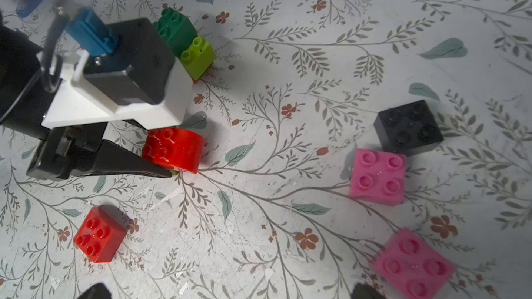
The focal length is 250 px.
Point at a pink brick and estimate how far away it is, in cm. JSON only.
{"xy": [411, 265], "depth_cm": 15.2}
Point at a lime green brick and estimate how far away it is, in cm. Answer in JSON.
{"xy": [199, 57], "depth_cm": 23.5}
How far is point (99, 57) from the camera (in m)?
0.130
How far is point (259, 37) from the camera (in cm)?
26.6
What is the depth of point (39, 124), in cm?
18.2
